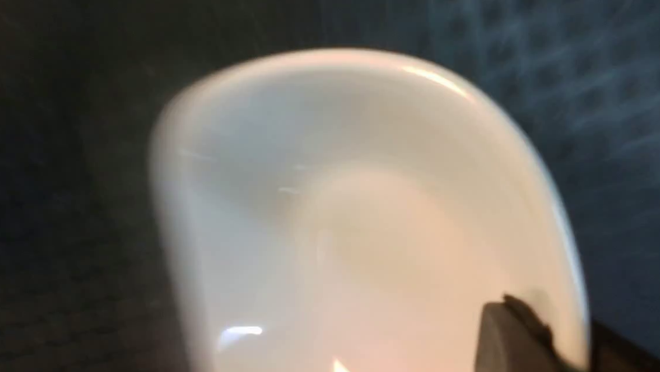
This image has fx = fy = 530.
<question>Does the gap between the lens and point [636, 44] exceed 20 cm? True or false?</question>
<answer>false</answer>
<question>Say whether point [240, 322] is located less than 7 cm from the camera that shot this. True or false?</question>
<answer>false</answer>
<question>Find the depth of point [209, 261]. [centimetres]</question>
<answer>approximately 17.7 cm</answer>
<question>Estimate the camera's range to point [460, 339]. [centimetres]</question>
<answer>approximately 15.5 cm</answer>
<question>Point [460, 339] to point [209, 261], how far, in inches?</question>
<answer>approximately 3.3 in</answer>
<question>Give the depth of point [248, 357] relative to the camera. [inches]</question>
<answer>approximately 6.9 in</answer>
